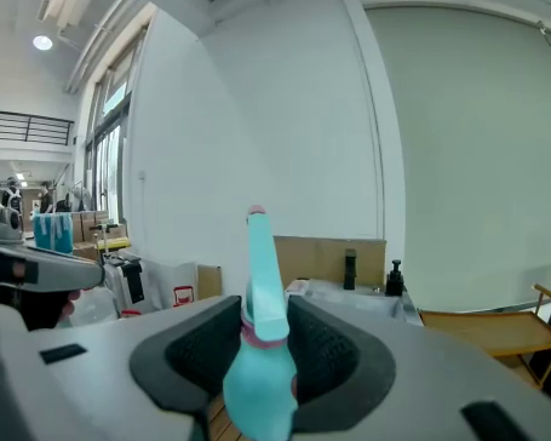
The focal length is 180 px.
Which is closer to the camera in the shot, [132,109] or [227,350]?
[227,350]

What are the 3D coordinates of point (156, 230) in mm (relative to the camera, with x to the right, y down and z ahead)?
(-1054, 101, 1455)

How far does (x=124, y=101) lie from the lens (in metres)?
2.027

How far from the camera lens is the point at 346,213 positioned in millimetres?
845

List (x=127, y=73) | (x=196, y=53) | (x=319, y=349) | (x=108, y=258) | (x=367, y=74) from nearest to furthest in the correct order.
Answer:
(x=319, y=349) < (x=367, y=74) < (x=108, y=258) < (x=196, y=53) < (x=127, y=73)

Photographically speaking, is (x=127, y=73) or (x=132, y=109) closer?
(x=132, y=109)

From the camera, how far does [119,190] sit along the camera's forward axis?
225.9cm

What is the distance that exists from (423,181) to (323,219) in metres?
0.575

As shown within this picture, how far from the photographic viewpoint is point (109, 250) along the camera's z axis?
147.8 centimetres

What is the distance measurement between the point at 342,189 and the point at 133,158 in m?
2.008

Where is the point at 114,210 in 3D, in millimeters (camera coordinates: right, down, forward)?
(-2630, -138, 2397)

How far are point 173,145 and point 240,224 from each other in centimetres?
88.7

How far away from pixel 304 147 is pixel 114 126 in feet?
11.564

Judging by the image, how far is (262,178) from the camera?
100.0 cm

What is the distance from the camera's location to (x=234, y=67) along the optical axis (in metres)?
1.000

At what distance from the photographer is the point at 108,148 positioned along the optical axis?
244.9 centimetres

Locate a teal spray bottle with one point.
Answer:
(259, 390)

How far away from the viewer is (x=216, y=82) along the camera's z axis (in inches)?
42.00
